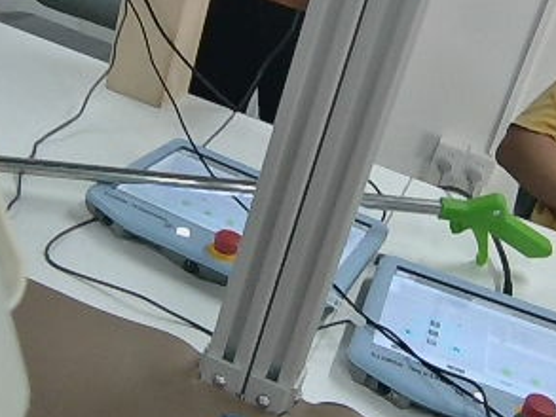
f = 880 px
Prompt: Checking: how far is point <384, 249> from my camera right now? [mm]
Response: Its depth is about 1061mm.

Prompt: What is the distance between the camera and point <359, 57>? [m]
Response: Around 0.489m.

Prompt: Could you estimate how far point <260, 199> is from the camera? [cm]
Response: That's 54.4cm.

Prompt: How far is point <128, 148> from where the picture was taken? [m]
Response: It's 1.127m away.

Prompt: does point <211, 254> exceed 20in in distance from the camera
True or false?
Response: true

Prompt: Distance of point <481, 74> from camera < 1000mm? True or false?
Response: false

